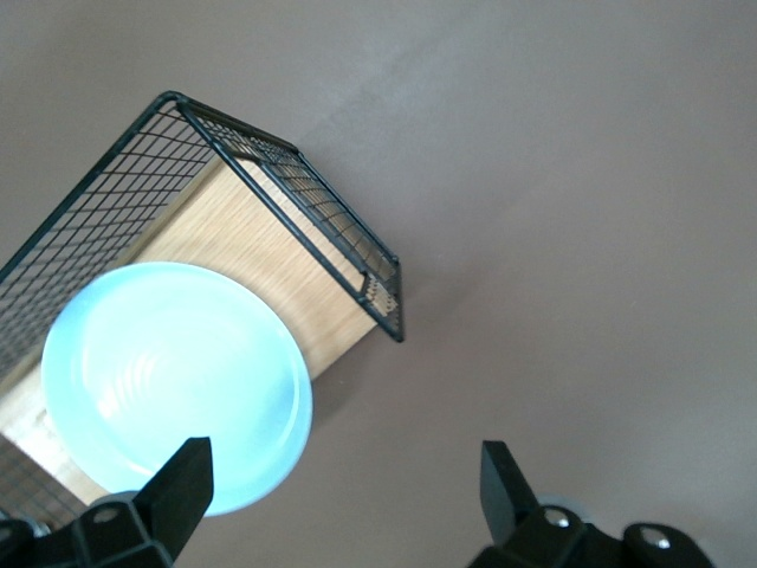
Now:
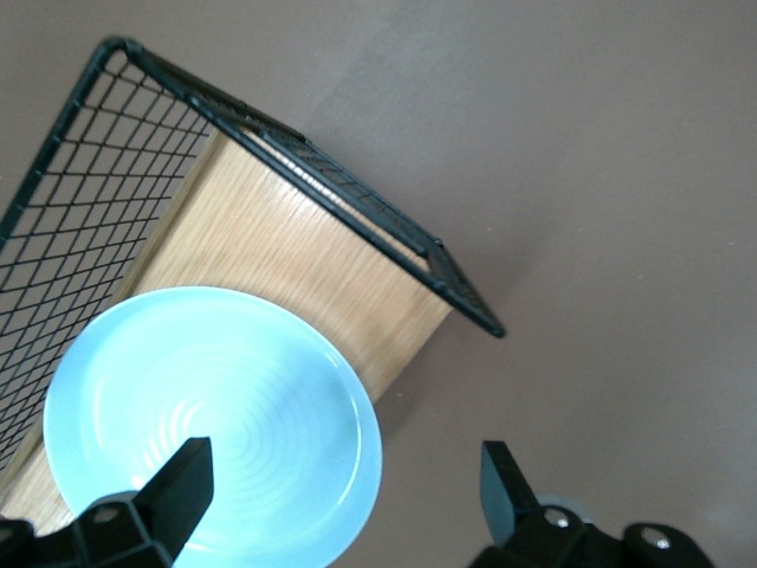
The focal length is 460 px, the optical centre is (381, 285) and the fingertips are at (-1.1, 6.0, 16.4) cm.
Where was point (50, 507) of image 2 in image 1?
[30, 422]
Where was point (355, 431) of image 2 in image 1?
[292, 399]
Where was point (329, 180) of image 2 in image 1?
[305, 202]
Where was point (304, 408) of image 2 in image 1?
[255, 376]
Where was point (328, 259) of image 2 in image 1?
[295, 262]
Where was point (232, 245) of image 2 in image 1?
[222, 237]
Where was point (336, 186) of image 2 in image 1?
[309, 208]
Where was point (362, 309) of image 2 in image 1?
[315, 305]
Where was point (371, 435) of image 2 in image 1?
[305, 405]
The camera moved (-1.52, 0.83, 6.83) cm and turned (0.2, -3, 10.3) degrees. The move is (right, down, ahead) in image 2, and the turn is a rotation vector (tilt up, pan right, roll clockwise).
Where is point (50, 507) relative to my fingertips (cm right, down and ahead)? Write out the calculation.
Same point in image 1: (30, 422)
Lens distortion: small
Without the rotation = (30, 422) rotated by (-0.2, 3, -10.3) degrees = (95, 475)
Disparity in x = 95 − 50 = 45 px
Pixels from centre = 95 − 381 = -286 px
Depth = (focal length × move right − pixels from centre × move ahead) / disparity = (460 × (-1.52) − (-286) × 6.83) / 45 = (-699.2 − (-1953.38)) / 45 = 1254.18 / 45 = 27.9 cm
Right of the camera ≈ -20.4 cm
Down from the camera ≈ 13.6 cm
From the fingertips = (right, down, depth) − fingertips = (-20.4, 13.6, 27.9) − (-1.1, 6.0, 16.4) = (-19.3, 7.6, 11.5) cm
Would closing now pinch that exact spot? no
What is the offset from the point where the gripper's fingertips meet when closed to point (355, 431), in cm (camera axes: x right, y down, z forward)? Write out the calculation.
Same point in image 1: (292, 399)
Lens distortion: small
Without the rotation = (292, 399) rotated by (-0.2, 3, -10.3) degrees = (338, 412)
Disparity in y = 412 − 431 = -19 px
Pixels from centre = 412 − 285 = 127 px
Depth = (focal length × move down − pixels from centre × move ahead) / disparity = (460 × 0.83 − 127 × 6.83) / (-19) = (381.8 − 867.41) / (-19) = -485.61 / (-19) = 25.6 cm
Right of the camera = (x − centre x) × depth / focal length = (355 − 381) × 25.6 / 460 = -1.4 cm
Down from the camera = (y − centre y) × depth / focal length = (431 − 285) × 25.6 / 460 = 8.1 cm
From the fingertips = (right, down, depth) − fingertips = (-1.4, 8.1, 25.6) − (-1.1, 6.0, 16.4) = (-0.3, 2.1, 9.2) cm
Would closing now pinch that exact spot? no
